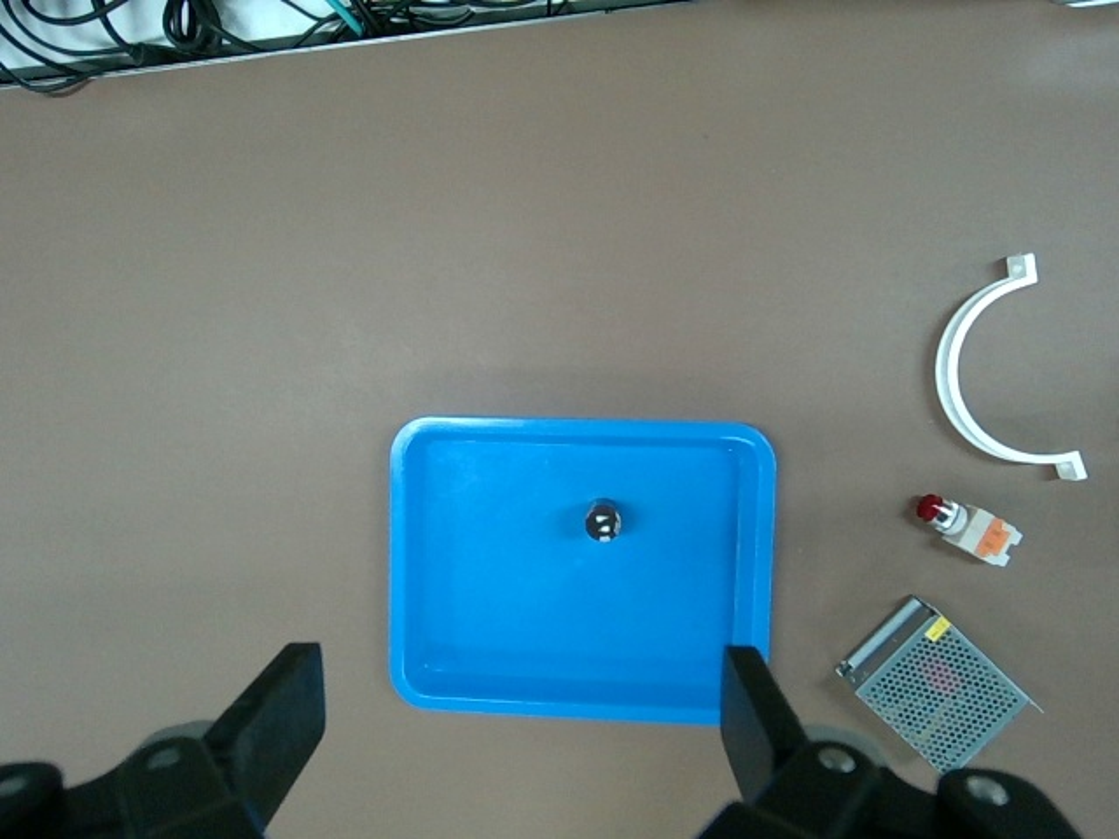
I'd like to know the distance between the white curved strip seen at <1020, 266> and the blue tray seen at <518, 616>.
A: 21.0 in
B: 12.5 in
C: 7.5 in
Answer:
A: 21.0 in
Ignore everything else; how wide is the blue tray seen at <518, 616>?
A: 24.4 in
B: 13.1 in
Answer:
B: 13.1 in
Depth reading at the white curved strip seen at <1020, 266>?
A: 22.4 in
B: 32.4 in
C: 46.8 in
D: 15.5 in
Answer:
A: 22.4 in
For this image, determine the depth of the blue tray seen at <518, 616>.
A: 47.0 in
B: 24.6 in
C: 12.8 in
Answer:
B: 24.6 in
